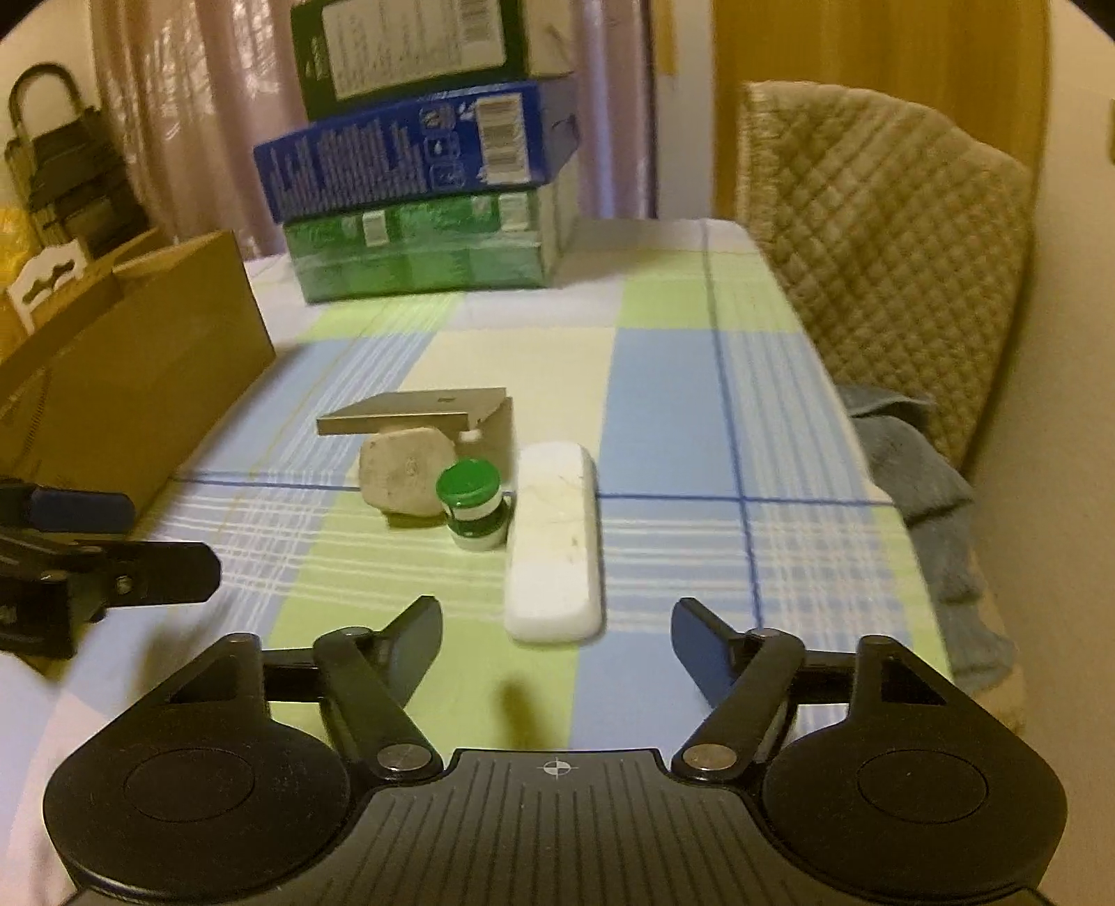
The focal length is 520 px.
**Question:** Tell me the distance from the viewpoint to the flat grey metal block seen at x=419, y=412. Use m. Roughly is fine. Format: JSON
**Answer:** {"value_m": 0.26}

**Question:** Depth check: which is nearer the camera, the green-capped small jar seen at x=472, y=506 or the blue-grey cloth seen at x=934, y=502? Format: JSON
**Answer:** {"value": "green-capped small jar"}

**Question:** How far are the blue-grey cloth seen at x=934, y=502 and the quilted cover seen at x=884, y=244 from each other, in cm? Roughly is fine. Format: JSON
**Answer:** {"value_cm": 30}

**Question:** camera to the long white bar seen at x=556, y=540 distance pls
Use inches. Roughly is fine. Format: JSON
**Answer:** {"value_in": 9}

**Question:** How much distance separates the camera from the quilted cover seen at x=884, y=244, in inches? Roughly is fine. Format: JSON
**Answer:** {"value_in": 19}

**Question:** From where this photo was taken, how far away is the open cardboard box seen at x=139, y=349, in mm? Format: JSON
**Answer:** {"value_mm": 260}

